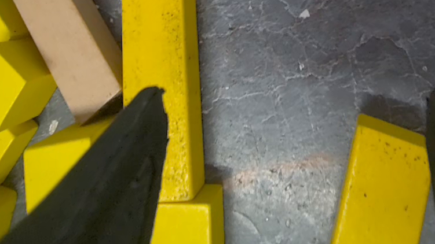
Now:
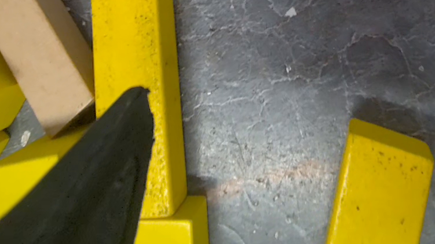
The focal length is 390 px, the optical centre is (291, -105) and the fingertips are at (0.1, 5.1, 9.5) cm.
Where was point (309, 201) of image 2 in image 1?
[318, 191]
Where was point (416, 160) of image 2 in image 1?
[420, 151]
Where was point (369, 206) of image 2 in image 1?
[375, 193]
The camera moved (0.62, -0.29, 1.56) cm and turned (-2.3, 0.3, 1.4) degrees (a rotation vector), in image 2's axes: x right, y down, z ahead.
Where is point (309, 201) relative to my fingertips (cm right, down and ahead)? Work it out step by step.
In image 1: (318, 191)
Lens distortion: small
With the camera's turn undone = (318, 191) rotated by (2.3, -0.3, -1.4) degrees = (322, 166)
Shift in y = 166 - 201 = -35 px
Pixels from centre = 166 - (-105) = 271 px
Depth = (focal length × move down - pixels from centre × move ahead) / shift = (390 × (-0.29) - 271 × 1.56) / (-35) = (-113.1 - 422.76) / (-35) = -535.86 / (-35) = 15.3 cm
Right of the camera ≈ 0.7 cm
Down from the camera ≈ 11.2 cm
Offset = (right, down, depth) - fingertips = (0.7, 11.2, 15.3) - (0.1, 5.1, 9.5) = (0.6, 6.1, 5.8) cm
Between the fingers? no
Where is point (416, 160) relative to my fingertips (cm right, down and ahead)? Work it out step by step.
In image 1: (420, 151)
Lens distortion: small
With the camera's turn undone = (420, 151) rotated by (2.3, -0.3, -1.4) degrees = (420, 126)
Shift in y = 126 - 160 = -34 px
Pixels from centre = 126 - (-105) = 231 px
Depth = (focal length × move down - pixels from centre × move ahead) / shift = (390 × (-0.29) - 231 × 1.56) / (-34) = (-113.1 - 360.36) / (-34) = -473.46 / (-34) = 13.9 cm
Right of the camera ≈ 4.5 cm
Down from the camera ≈ 8.8 cm
Offset = (right, down, depth) - fingertips = (4.5, 8.8, 13.9) - (0.1, 5.1, 9.5) = (4.4, 3.7, 4.4) cm
Between the fingers? no
